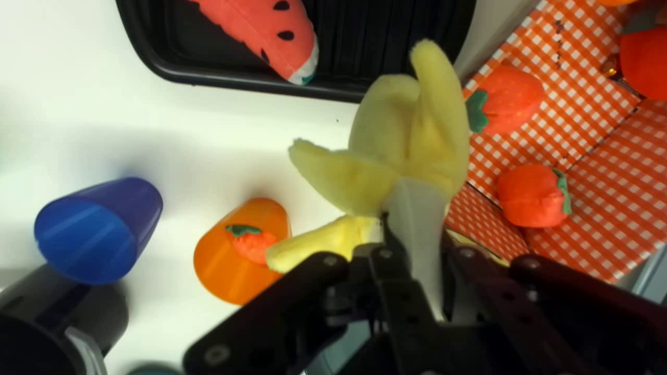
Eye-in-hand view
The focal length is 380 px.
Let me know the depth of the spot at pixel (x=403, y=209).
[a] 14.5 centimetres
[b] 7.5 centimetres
[a]
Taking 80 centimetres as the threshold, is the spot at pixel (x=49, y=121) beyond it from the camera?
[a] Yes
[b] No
[b]
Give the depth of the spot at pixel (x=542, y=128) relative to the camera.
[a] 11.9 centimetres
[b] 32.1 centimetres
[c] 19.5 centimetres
[b]
